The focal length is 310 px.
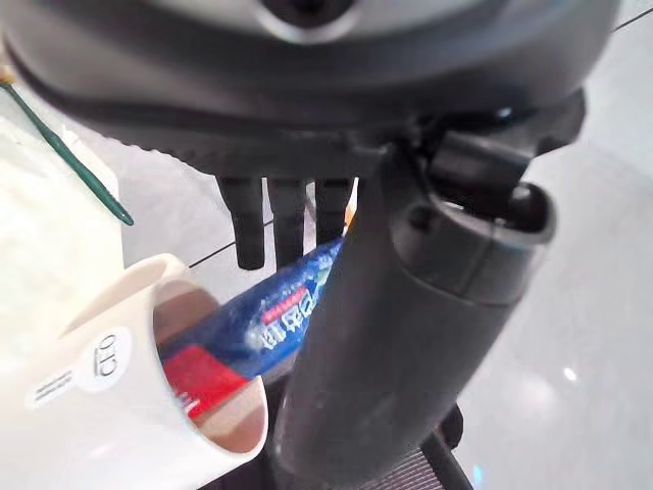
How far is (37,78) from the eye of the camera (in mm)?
49

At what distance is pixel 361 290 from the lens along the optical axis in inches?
2.56

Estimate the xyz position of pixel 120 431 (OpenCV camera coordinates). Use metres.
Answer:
(-0.067, 0.057, 0.100)

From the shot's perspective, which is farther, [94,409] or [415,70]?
[94,409]

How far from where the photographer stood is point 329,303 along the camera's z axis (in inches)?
3.01

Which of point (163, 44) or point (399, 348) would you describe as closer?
point (163, 44)

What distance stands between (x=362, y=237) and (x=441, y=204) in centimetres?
1.7

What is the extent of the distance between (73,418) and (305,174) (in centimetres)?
11.0

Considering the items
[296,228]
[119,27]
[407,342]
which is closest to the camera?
[119,27]

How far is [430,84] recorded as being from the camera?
44mm

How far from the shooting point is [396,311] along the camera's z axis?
6.1 centimetres

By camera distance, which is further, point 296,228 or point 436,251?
point 296,228

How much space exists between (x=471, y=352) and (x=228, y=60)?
0.068 meters

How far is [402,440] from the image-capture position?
0.084m

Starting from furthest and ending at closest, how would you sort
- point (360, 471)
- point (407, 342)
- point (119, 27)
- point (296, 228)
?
point (296, 228) > point (360, 471) > point (407, 342) > point (119, 27)

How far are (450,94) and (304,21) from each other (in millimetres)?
23

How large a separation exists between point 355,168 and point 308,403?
0.220ft

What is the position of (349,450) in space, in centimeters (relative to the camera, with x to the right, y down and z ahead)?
(0.7, 5.7, 9.0)

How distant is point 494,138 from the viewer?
5.1 cm

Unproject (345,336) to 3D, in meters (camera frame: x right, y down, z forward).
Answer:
(0.004, 0.019, 0.071)

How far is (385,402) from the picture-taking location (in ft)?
0.246

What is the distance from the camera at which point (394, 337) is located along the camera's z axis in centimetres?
6.3

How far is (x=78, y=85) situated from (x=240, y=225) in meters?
0.098
